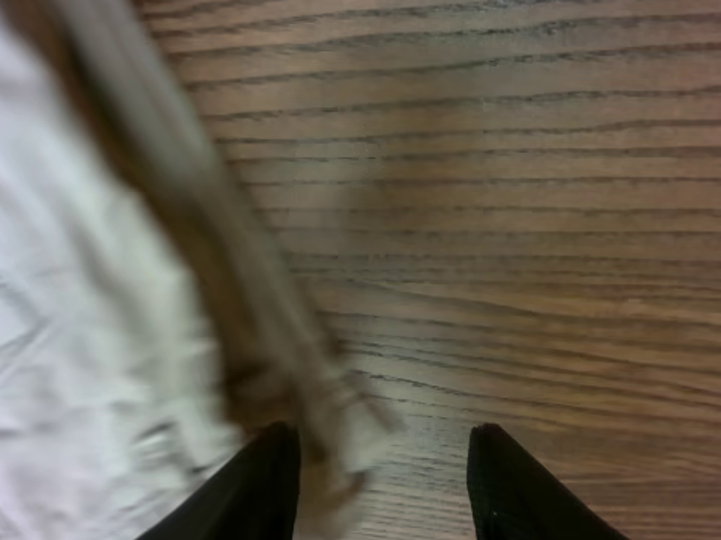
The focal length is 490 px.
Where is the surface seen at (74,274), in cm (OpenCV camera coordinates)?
(-10.2, 0.2, 17.9)

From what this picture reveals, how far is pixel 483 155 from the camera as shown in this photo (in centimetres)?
15.5

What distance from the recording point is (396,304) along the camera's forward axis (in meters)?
0.174

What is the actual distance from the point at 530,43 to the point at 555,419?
0.433 ft

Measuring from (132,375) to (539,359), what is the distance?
15.3cm

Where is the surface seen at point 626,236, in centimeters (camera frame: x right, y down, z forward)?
(8.8, -1.1, 15.8)

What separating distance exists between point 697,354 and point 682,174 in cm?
6.5

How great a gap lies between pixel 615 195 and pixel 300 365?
12.4 centimetres

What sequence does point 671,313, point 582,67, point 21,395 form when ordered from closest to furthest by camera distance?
point 582,67
point 671,313
point 21,395

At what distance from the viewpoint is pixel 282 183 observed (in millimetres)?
164

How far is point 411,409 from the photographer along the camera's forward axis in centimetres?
18.7

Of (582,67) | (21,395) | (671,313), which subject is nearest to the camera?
(582,67)

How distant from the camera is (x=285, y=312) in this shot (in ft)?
0.587

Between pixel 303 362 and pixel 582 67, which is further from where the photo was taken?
pixel 303 362

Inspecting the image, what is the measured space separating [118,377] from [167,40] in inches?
4.86

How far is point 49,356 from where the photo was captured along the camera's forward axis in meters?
0.192

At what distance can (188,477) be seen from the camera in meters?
0.207

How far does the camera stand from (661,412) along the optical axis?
176mm

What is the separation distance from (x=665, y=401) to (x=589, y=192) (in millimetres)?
85

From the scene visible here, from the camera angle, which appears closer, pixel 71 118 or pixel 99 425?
pixel 71 118

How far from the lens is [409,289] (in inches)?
6.75

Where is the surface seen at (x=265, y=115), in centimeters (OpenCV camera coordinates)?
(-3.0, -4.9, 15.8)
